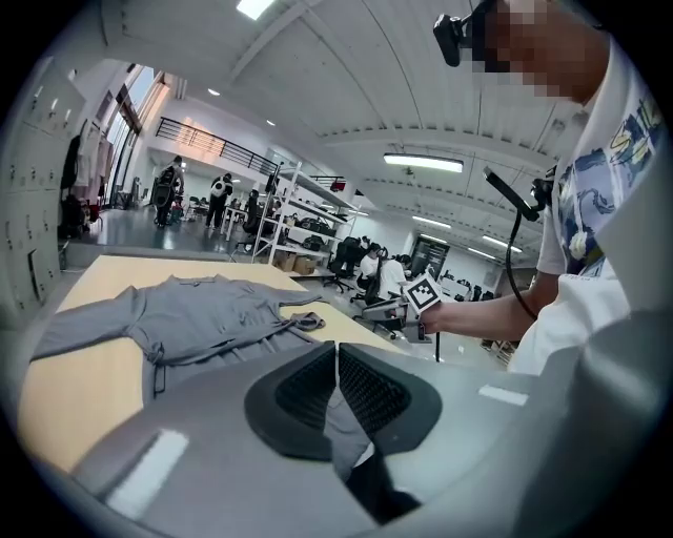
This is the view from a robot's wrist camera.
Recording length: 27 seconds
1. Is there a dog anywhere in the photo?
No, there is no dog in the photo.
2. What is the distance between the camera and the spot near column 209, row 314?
About 0.39 m.
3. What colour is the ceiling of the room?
White.
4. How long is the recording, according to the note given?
27 seconds.
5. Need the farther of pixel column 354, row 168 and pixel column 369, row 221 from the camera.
Pixel column 369, row 221.
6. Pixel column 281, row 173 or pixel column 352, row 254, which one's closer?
Pixel column 281, row 173.
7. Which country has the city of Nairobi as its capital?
Nairobi is the capital of Kenya.
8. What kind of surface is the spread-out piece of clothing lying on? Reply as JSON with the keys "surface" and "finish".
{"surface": "table", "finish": "light wood-coloured"}
